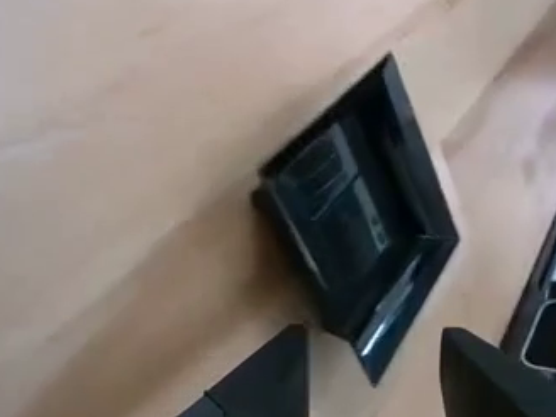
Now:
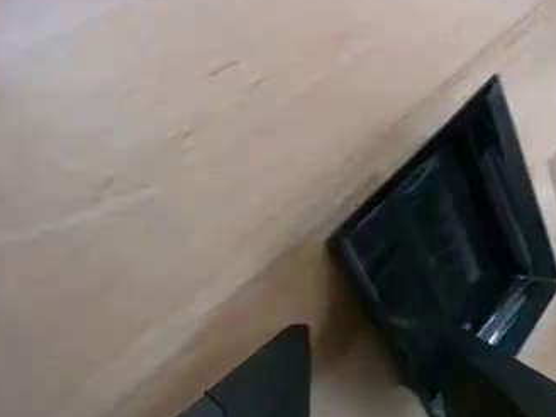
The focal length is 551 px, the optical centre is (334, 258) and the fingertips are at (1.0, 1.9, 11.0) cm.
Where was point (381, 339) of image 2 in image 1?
[306, 289]
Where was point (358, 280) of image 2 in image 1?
[285, 229]
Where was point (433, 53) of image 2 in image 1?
[332, 37]
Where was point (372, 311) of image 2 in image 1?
[299, 260]
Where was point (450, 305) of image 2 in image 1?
[364, 257]
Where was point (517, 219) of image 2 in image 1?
[417, 186]
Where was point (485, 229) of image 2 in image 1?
[391, 190]
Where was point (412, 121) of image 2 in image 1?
[319, 90]
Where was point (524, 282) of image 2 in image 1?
[426, 242]
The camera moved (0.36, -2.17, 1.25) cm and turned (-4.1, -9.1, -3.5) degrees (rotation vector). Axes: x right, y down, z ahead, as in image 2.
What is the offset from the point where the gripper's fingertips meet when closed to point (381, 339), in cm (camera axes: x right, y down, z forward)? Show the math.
Match in image 1: (306, 289)
Lens distortion: small
Without the rotation = (306, 289) rotated by (4.1, 9.1, 3.5) degrees = (393, 250)
Parallax in y = 250 - 339 = -89 px
Pixels from centre = 250 - 258 = -8 px
Depth = (focal length × move down - pixels from centre × move ahead) / parallax = (551 × (-2.17) - (-8) × 1.25) / (-89) = (-1195.67 - (-10)) / (-89) = -1185.67 / (-89) = 13.3 cm
Right of the camera = (x - centre x) × depth / focal length = (381 - 334) × 13.3 / 551 = 1.1 cm
Down from the camera = (y - centre y) × depth / focal length = (339 - 258) × 13.3 / 551 = 2.0 cm
From the fingertips = (right, down, depth) - fingertips = (1.1, 2.0, 13.3) - (1.0, 1.9, 11.0) = (0.1, 0.1, 2.3) cm
Is that point where the fingertips would close? no
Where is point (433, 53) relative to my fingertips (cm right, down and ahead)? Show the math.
Match in image 1: (332, 37)
Lens distortion: small
Without the rotation = (332, 37) rotated by (4.1, 9.1, 3.5) degrees = (437, -11)
Parallax in y = -11 - 53 = -64 px
Pixels from centre = -11 - 258 = -269 px
Depth = (focal length × move down - pixels from centre × move ahead) / parallax = (551 × (-2.17) - (-269) × 1.25) / (-64) = (-1195.67 - (-336.25)) / (-64) = -859.42 / (-64) = 13.4 cm
Right of the camera = (x - centre x) × depth / focal length = (433 - 334) × 13.4 / 551 = 2.4 cm
Down from the camera = (y - centre y) × depth / focal length = (53 - 258) × 13.4 / 551 = -5.0 cm
From the fingertips = (right, down, depth) - fingertips = (2.4, -5.0, 13.4) - (1.0, 1.9, 11.0) = (1.4, -6.9, 2.4) cm
Is that point where the fingertips would close? no
